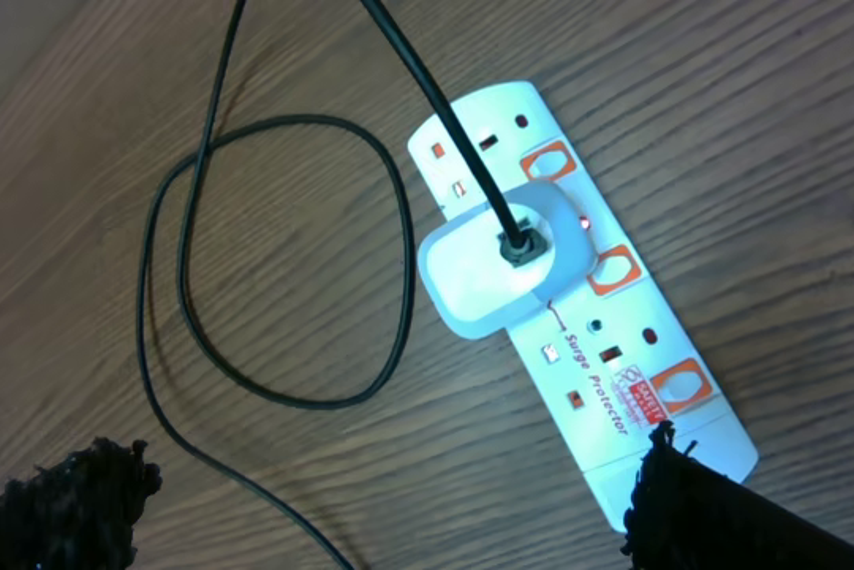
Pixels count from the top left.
After going 19 cm forward, am I still short of the power strip?
Nope.

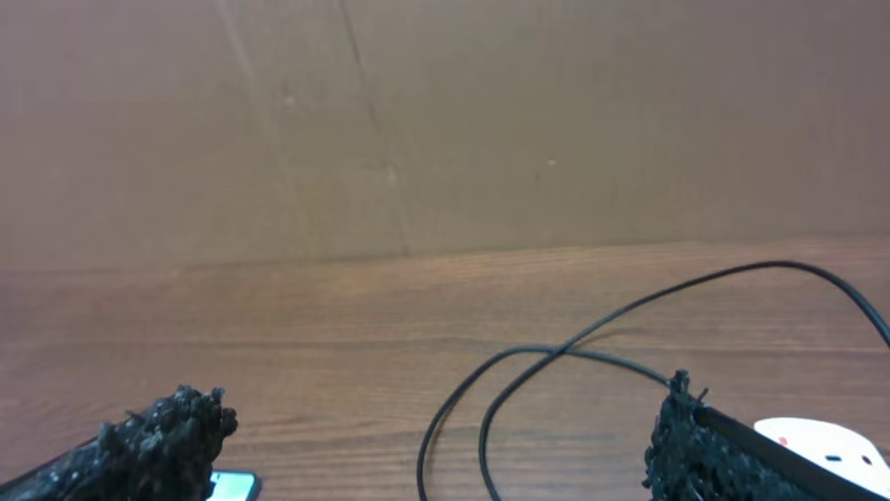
After going 30 cm forward, am I still short of the phone?
Nope.

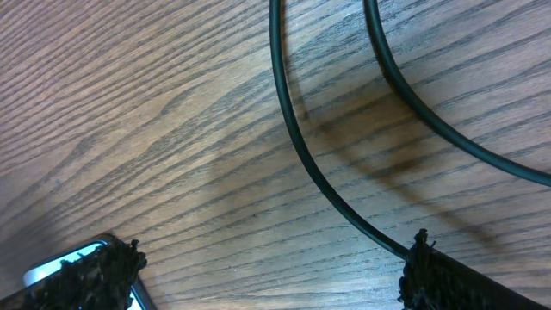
After going 4.6 cm forward, am I still short of the phone?
Yep.

